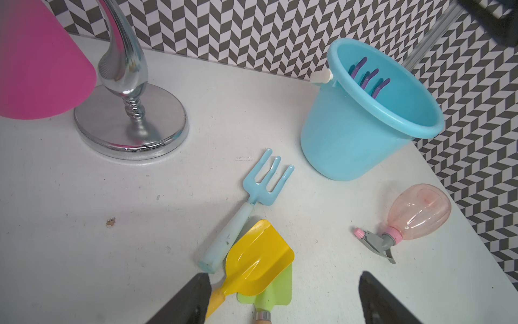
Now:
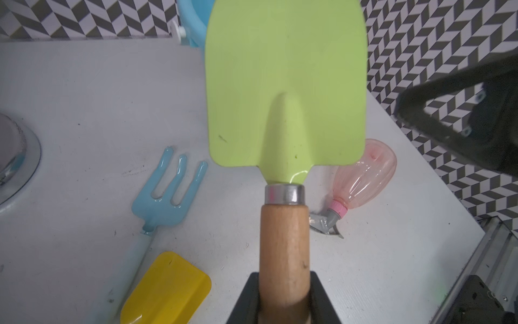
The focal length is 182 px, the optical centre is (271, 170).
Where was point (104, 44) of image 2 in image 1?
[230, 69]
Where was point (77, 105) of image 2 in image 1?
[211, 104]
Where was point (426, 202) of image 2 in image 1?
[469, 261]
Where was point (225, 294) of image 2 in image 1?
[298, 272]
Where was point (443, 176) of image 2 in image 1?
[486, 245]
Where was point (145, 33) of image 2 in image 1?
[254, 67]
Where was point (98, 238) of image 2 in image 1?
[217, 197]
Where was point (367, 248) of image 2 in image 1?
[414, 281]
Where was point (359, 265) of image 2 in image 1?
[406, 292]
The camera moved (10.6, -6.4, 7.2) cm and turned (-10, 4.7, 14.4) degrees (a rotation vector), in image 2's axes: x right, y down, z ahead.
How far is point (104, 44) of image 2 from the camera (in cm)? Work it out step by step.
Match in image 1: (230, 69)
Lens distortion: small, but non-square pixels can throw off triangulation
Depth by eye ~ 34.7 cm
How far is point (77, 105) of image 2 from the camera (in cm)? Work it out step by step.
Match in image 1: (211, 104)
Lens distortion: small
Without the rotation = (211, 104) rotated by (10, -4.7, -14.4) degrees = (168, 84)
Parallax in x = 168 - 77 = 91 px
Pixels from centre = 168 - 271 = -103 px
Depth = (focal length * move right - pixels from centre * move ahead) / parallax = (182 * 10.6 - (-103) * 7.2) / 91 = (1929.2 - (-741.6)) / 91 = 2670.8 / 91 = 29.3 cm
